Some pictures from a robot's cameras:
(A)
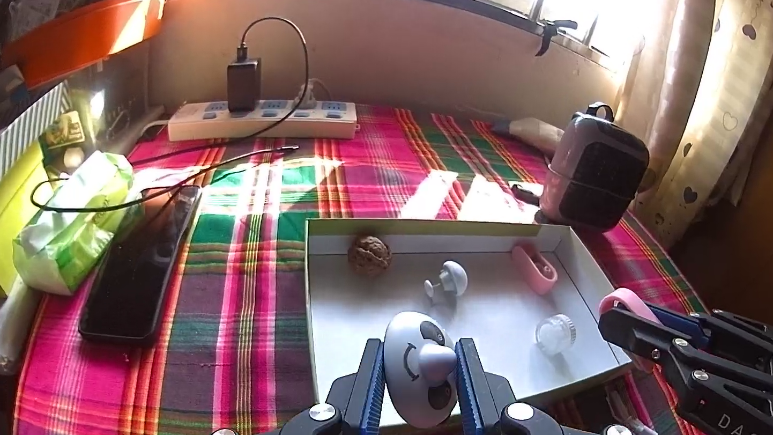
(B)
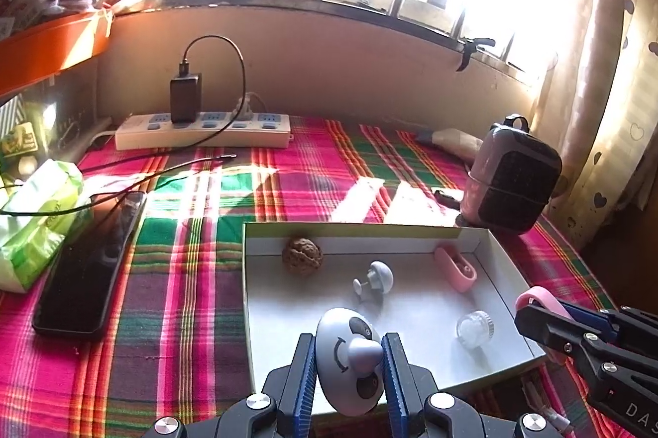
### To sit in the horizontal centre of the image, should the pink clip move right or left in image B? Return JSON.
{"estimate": "left"}

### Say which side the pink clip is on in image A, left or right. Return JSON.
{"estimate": "right"}

